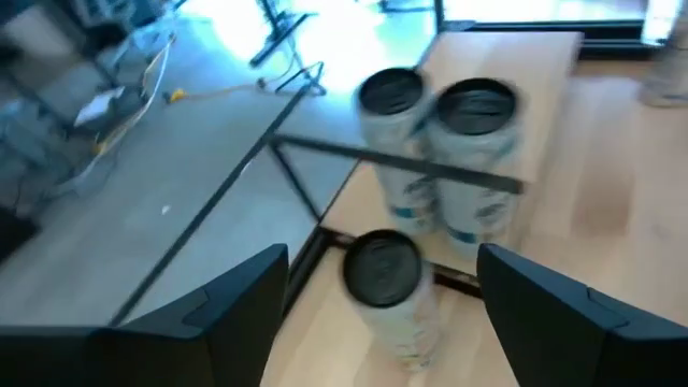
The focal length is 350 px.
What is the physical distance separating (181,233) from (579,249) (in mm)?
1813

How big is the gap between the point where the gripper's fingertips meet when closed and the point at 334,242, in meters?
0.313

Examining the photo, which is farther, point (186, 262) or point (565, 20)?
point (186, 262)

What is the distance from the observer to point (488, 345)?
1.007ft

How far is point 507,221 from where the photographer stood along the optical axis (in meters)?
0.276

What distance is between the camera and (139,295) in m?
1.554

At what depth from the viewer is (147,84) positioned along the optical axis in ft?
10.399

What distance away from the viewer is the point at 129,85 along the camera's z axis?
3.142m

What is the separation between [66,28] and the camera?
3038 mm

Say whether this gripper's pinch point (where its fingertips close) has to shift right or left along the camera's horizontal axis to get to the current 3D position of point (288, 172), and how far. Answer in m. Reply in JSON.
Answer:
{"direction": "left", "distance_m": 0.065}

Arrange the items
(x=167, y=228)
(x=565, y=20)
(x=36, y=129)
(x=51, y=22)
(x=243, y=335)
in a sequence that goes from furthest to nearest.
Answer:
(x=51, y=22), (x=36, y=129), (x=167, y=228), (x=565, y=20), (x=243, y=335)

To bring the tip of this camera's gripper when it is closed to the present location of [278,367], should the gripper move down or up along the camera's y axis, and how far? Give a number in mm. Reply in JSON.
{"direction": "down", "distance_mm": 151}

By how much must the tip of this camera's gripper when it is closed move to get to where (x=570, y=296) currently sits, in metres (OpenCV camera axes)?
(0.035, 0.001, -0.040)

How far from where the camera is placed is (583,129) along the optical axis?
0.423 m

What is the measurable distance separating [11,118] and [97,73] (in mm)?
888

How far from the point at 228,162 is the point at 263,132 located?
11.41 inches

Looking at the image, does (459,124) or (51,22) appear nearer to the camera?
(459,124)

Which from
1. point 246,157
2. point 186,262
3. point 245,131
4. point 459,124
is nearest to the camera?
point 459,124

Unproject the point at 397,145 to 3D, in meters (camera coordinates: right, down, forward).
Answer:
(0.035, -0.036, 0.246)

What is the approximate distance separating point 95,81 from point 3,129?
97.0 centimetres

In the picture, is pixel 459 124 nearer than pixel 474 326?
Yes

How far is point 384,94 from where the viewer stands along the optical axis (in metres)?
0.246

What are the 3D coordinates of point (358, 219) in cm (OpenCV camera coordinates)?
(1.2, 2.4, 37.6)

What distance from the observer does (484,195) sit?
0.236m

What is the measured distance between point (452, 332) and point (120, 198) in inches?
92.75

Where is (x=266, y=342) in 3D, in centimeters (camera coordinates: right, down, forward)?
(-2.0, 3.6, 8.7)

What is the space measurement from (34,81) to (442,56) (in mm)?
3714
